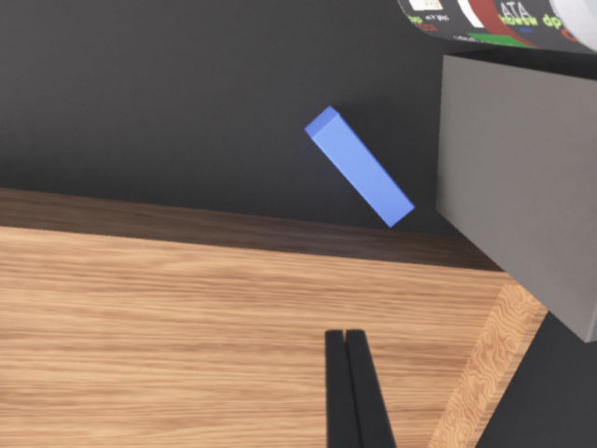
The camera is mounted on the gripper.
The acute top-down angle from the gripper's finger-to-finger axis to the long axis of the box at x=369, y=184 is 51°.
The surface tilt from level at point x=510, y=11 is 90°.
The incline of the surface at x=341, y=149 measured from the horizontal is 0°.
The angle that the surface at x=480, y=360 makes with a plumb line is 0°.
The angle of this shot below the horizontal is 62°.
